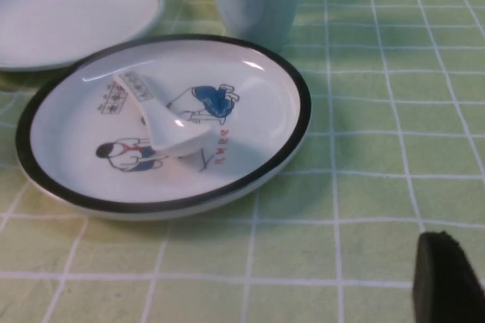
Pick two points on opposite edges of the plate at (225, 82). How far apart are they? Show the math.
Actual span ≈ 18.1 cm
Edges: (16, 144), (310, 109)
Span in pixels = sqrt((310 - 16)^2 + (144 - 109)^2) = 296 px
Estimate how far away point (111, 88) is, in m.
0.360
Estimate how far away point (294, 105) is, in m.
0.328
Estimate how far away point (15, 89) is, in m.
0.368
